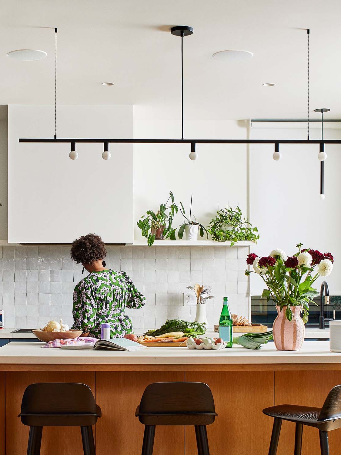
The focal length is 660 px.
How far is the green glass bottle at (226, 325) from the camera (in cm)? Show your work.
Edge pixels: (226, 297), (226, 346)
Physical span ≈ 26.8 cm
Apparent span = 346 − 297 = 49 px
Distance = focal length × physical span / apparent span = 660 × 26.8 / 49 = 361.0 cm
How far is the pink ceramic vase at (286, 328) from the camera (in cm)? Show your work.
Edge pixels: (288, 306), (288, 350)
Physical span ≈ 22.8 cm
Apparent span = 350 − 306 = 44 px
Distance = focal length × physical span / apparent span = 660 × 22.8 / 44 = 342.0 cm
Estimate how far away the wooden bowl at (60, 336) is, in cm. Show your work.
Edge pixels: (33, 333), (81, 334)
Physical span ≈ 27.5 cm
Apparent span = √((81 − 33)² + (334 − 333)²) = 48 px
Distance = focal length × physical span / apparent span = 660 × 27.5 / 48 = 378.1 cm
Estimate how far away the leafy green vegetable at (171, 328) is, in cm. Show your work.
Edge pixels: (144, 333), (205, 331)
Physical span ≈ 34.4 cm
Apparent span = √((205 − 144)² + (333 − 331)²) = 61 px
Distance = focal length × physical span / apparent span = 660 × 34.4 / 61 = 372.2 cm
